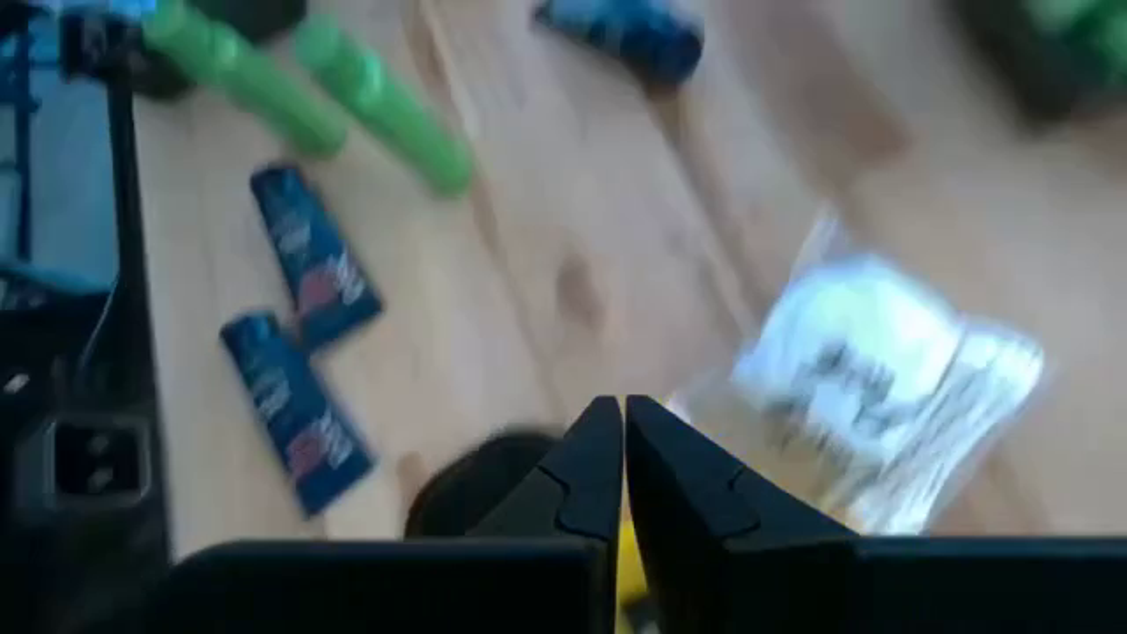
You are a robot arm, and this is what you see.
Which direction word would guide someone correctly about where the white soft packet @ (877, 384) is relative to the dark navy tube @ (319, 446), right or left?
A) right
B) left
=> A)
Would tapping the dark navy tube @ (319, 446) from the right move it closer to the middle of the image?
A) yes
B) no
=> B)
